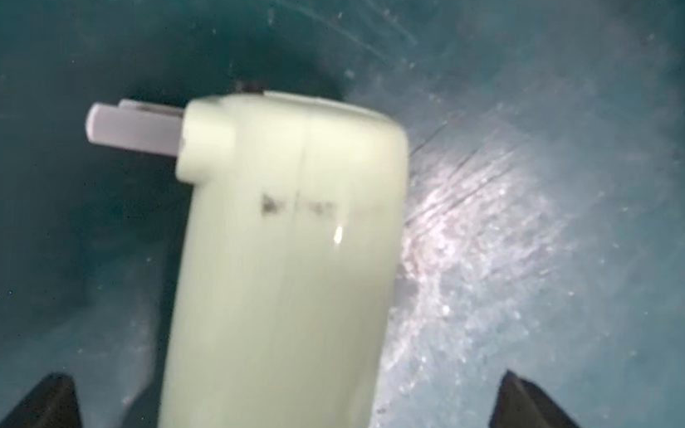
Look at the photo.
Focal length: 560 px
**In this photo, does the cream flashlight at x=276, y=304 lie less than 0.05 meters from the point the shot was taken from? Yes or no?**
No.

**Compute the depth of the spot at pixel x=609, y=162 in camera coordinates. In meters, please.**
Approx. 0.132 meters.

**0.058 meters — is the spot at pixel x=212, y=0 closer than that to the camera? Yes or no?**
No.

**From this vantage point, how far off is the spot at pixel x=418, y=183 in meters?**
Approx. 0.123 meters.

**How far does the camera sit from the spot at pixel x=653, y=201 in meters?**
Approx. 0.138 meters.

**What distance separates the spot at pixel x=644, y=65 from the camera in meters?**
Approx. 0.127 meters.

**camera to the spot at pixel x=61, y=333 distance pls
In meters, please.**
Approx. 0.116 meters.

